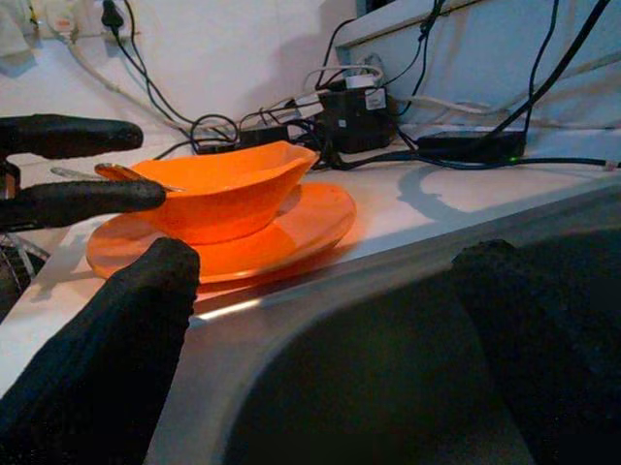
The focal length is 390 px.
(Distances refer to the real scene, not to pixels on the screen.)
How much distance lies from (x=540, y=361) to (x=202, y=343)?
156mm

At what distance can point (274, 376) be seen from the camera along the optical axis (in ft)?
0.581

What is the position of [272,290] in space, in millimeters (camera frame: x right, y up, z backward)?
(-23, -38, -231)

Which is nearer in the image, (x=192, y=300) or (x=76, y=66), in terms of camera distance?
(x=192, y=300)

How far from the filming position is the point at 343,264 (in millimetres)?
254

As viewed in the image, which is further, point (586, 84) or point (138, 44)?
point (138, 44)

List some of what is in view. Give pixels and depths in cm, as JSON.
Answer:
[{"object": "orange plate", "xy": [290, 238], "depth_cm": 28.9}]

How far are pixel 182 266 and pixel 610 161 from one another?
42.6 centimetres

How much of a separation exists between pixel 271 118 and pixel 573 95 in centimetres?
53.8

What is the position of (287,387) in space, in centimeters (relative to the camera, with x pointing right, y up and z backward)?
(-1.1, -7.6, -18.2)

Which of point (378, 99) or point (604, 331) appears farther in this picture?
point (378, 99)

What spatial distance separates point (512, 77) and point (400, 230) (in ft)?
0.914

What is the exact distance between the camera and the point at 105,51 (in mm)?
684

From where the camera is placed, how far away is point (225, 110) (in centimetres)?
78.4

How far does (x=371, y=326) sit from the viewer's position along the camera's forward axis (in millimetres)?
223

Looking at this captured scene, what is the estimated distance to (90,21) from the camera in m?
0.659

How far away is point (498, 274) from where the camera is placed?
0.267 feet

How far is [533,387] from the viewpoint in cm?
7.3
